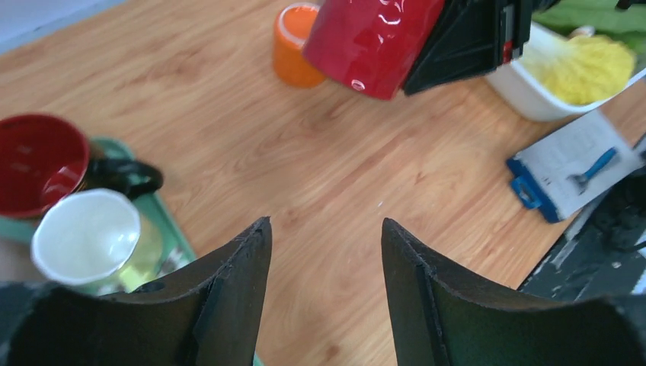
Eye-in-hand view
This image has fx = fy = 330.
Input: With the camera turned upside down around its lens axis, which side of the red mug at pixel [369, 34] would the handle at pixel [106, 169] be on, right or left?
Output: Right
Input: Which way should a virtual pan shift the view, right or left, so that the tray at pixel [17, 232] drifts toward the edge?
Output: Right
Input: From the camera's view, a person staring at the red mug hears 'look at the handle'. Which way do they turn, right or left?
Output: Left
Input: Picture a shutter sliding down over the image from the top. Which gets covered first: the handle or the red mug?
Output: The red mug
